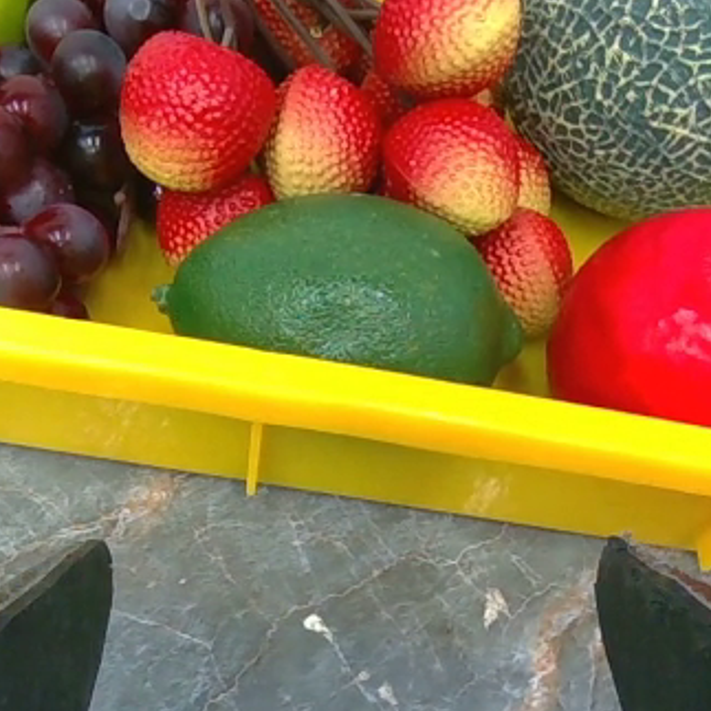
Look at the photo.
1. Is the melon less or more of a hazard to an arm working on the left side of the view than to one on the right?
less
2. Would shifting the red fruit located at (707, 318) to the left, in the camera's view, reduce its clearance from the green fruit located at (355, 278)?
yes
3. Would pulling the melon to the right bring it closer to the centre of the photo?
no
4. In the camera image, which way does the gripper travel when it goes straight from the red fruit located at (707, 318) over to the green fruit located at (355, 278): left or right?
left
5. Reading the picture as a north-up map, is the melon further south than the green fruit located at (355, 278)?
no
